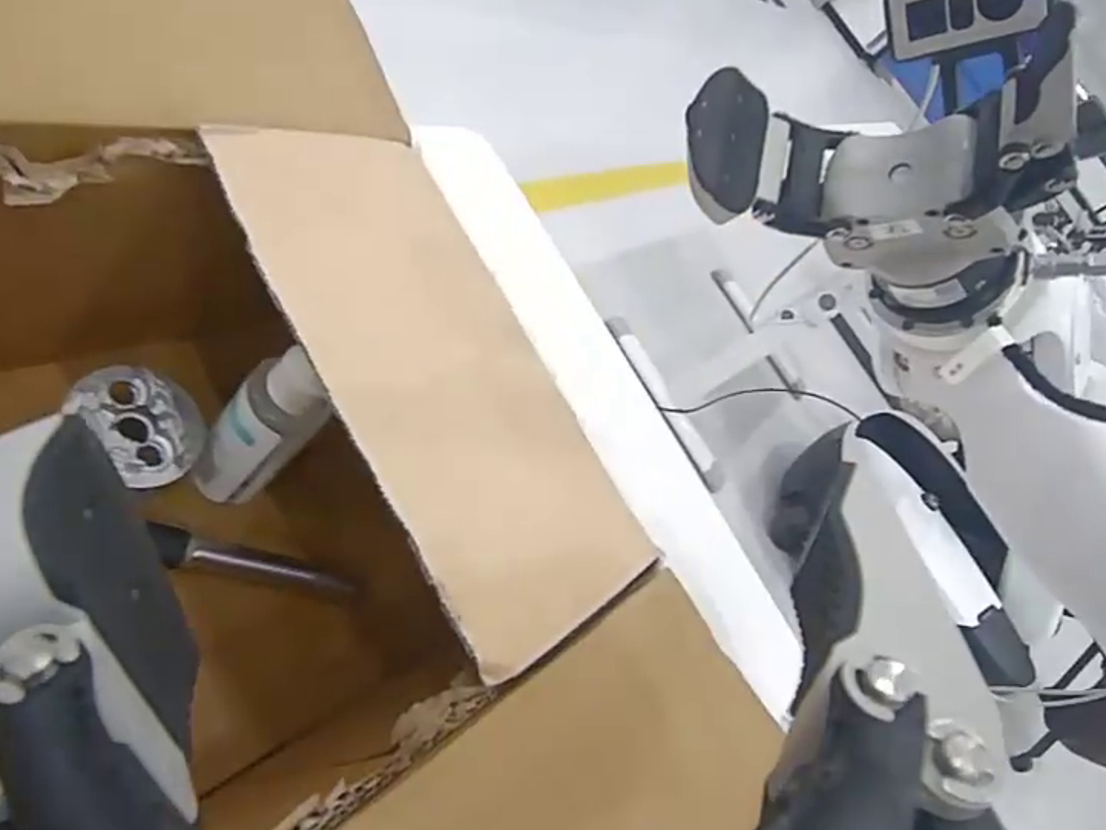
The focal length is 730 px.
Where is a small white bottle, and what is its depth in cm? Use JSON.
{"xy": [279, 405], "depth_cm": 30.9}
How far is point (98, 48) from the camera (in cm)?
25.5
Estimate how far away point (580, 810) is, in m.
0.236
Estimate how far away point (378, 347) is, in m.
0.282
